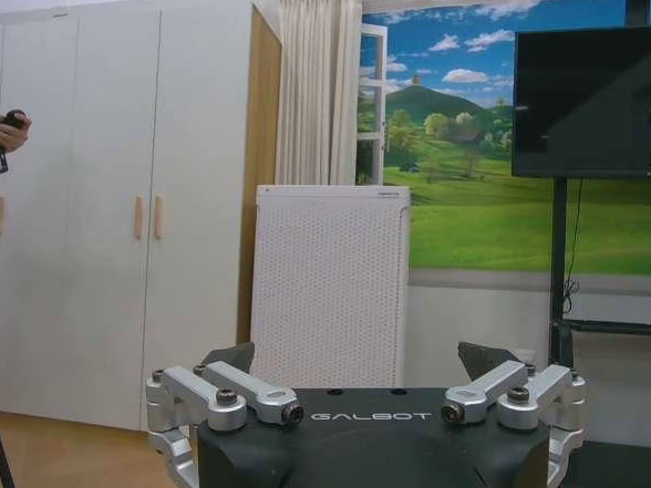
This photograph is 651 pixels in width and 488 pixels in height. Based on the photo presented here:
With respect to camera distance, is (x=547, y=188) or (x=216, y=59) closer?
(x=216, y=59)

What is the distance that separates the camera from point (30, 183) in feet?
6.036

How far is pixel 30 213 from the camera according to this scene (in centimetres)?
183.5

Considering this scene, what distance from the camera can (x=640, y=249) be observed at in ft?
5.748

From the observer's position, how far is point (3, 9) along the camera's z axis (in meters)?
2.594

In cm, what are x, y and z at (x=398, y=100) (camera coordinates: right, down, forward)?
(33.2, -65.8, 200.0)

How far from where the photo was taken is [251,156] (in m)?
1.708

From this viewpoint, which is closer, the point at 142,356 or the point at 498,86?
the point at 142,356

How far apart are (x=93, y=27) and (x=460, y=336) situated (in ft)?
6.610

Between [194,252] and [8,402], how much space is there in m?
1.056

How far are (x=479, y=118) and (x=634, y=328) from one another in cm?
103.1

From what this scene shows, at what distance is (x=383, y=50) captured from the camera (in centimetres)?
202.3

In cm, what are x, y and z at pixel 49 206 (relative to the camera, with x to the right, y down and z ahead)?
(-114.0, -15.5, 181.6)

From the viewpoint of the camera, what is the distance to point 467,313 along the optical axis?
6.238 feet

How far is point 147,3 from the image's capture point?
2379 mm

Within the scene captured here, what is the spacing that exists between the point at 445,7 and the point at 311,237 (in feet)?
4.190

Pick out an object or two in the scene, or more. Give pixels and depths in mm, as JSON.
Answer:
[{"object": "white appliance", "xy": [331, 283], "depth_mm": 1508}]
